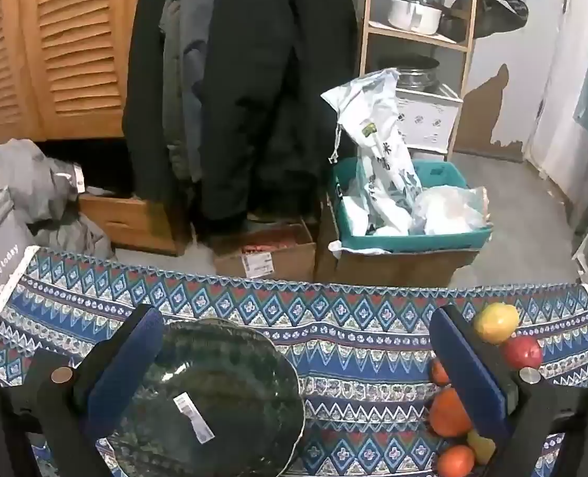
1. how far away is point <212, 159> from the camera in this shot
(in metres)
0.591
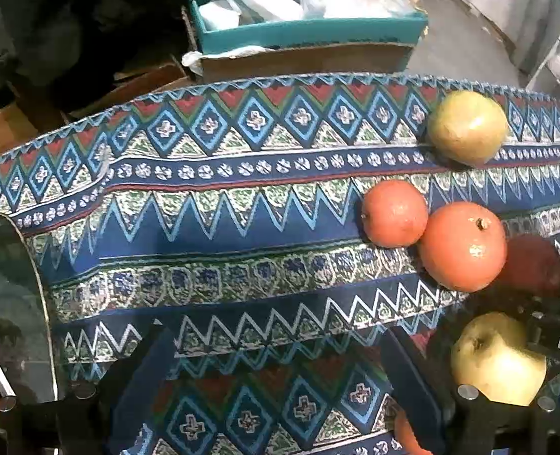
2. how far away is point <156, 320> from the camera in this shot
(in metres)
0.160
